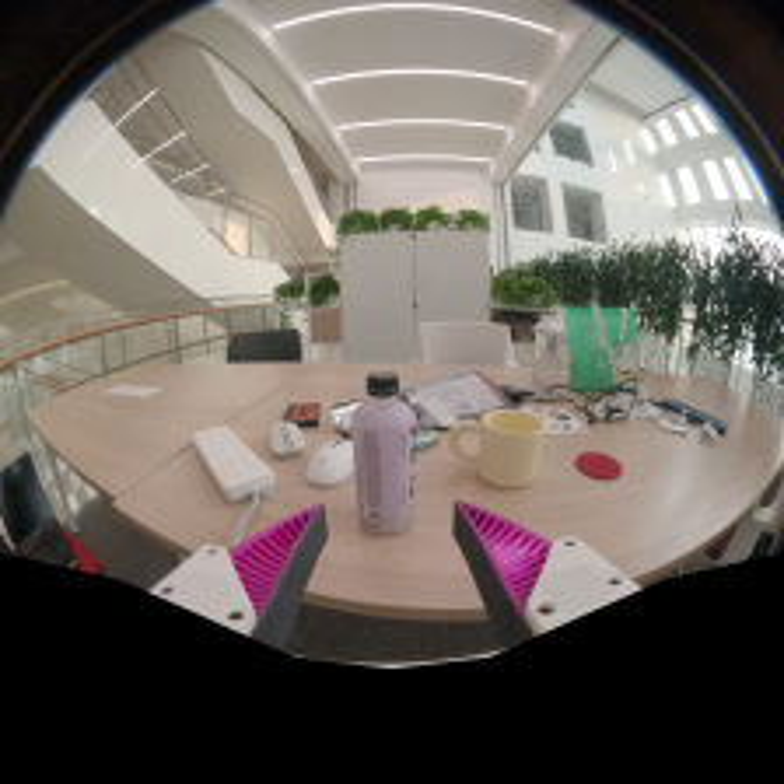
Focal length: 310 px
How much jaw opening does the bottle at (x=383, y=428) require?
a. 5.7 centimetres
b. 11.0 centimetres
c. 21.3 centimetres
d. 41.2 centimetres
a.
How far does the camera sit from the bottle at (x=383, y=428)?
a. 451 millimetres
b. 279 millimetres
b.
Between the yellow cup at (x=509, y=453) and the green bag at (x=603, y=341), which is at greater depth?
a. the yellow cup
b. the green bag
b.
